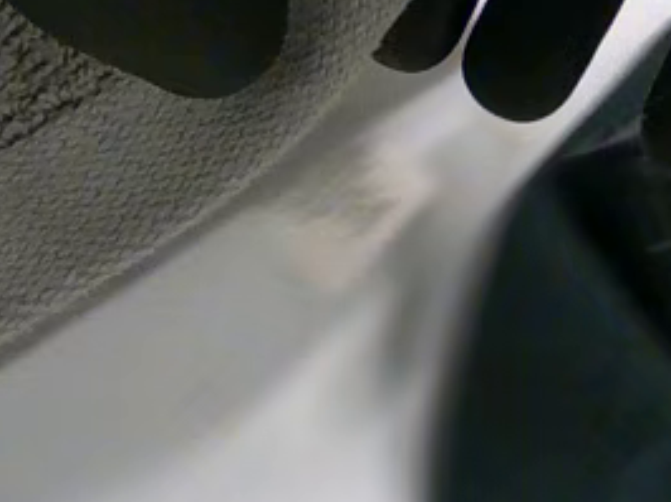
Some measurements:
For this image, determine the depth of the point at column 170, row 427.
0.193 meters
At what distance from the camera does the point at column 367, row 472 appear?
0.214 meters
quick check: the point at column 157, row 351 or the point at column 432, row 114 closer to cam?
The point at column 157, row 351
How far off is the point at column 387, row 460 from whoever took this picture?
0.217 meters
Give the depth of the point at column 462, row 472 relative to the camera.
0.219 meters
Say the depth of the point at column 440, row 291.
0.238 meters
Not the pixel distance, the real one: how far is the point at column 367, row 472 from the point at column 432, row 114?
0.092 meters
